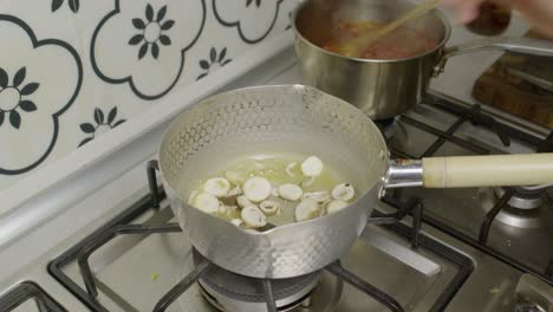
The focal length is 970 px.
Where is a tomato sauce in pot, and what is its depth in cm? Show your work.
Position in the image: (384, 45)
Endpoints: (325, 43), (435, 46)
Apparent span = sqrt((435 - 325)**2 + (46 - 43)**2) = 110 px
Actual span ~ 12.3 cm
Depth = focal length * actual span / apparent span = 970 * 12.3 / 110 = 108.5 cm
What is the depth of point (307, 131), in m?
0.967
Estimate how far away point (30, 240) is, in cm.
93.5
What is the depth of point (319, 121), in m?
0.953
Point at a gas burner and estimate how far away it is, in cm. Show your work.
Position in the image: (516, 206)
Endpoints: (479, 195), (544, 212)
Apparent span = sqrt((544 - 479)**2 + (212 - 195)**2) = 67 px
Actual span ~ 6.7 cm
Depth = focal length * actual span / apparent span = 970 * 6.7 / 67 = 97.0 cm
